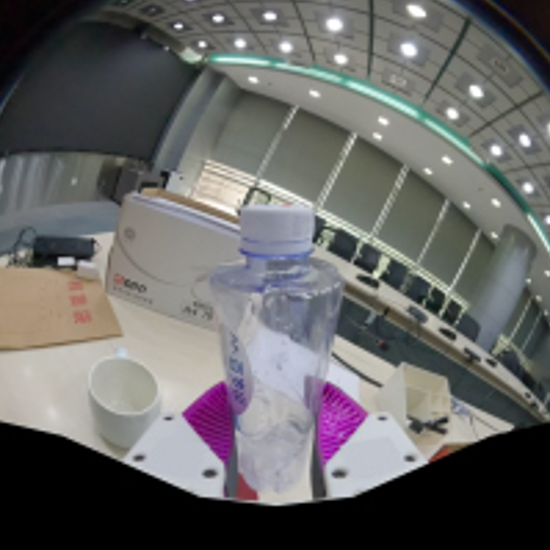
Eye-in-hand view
**Question:** Tell me by how much point (346, 192) is farther from the camera than the bigger box at (183, 255).
**Answer:** 437 centimetres

**Question:** Tell me by how much point (156, 208) is farther from the camera than the cup at (122, 399).
**Answer:** 15 centimetres

**Question:** Tell me by how much point (366, 261) is farther from the camera than point (402, 308).
**Answer:** 308 centimetres

**Question:** distance from camera to point (446, 319)?
**Answer:** 504 centimetres

**Question:** How far apart, point to point, are the cup at (122, 399) and point (156, 208)?
**Answer:** 33 centimetres

**Question:** What depth does the camera see point (371, 205) at?
**Answer:** 483 centimetres

**Question:** what is distance of point (330, 139) to the camera
**Answer:** 450 centimetres

